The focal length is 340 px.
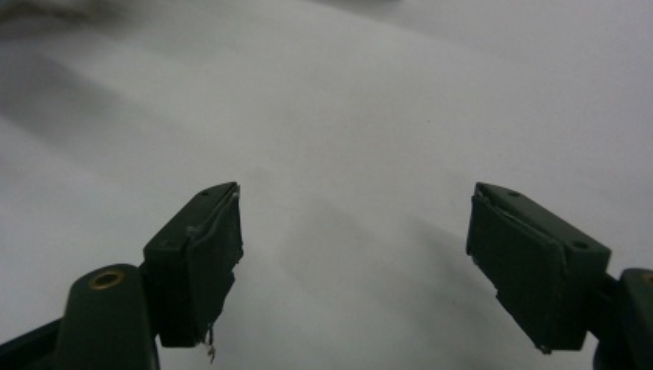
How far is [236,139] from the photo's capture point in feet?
0.481

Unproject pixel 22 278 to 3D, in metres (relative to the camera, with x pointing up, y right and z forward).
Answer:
(-0.035, -0.115, 0.126)

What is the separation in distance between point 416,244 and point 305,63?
101mm

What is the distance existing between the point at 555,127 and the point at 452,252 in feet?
0.234

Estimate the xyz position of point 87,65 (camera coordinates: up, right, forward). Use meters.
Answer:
(0.063, -0.126, 0.175)

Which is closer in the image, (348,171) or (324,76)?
(348,171)

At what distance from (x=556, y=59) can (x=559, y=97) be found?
0.074ft

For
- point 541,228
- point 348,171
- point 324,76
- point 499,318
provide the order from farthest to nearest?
point 324,76 > point 348,171 > point 499,318 > point 541,228

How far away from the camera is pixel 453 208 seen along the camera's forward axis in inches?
4.92

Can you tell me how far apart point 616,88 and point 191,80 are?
19.2cm

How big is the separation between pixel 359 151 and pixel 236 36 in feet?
0.318

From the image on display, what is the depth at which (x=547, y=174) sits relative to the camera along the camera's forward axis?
0.128 m

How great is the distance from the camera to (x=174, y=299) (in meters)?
0.065

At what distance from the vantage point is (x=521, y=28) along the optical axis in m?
0.162

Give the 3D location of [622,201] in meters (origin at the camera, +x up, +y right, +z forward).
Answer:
(-0.006, 0.108, 0.121)

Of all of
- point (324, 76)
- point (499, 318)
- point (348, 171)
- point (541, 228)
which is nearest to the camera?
point (541, 228)

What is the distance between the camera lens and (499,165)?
132mm

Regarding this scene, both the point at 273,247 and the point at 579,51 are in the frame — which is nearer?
the point at 273,247

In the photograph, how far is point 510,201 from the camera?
80mm

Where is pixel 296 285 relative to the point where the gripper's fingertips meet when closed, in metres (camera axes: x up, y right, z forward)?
(-0.029, -0.019, 0.005)

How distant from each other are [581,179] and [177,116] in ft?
0.561

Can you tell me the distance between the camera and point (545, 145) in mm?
134

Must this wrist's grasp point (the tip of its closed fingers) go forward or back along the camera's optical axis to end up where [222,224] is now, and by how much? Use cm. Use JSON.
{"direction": "back", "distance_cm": 3.2}

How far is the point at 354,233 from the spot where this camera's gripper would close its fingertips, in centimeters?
1.6

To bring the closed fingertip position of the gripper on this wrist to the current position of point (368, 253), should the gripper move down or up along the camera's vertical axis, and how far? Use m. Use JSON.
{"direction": "down", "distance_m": 0.018}

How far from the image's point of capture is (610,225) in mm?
118

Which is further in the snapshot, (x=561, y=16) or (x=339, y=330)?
(x=561, y=16)
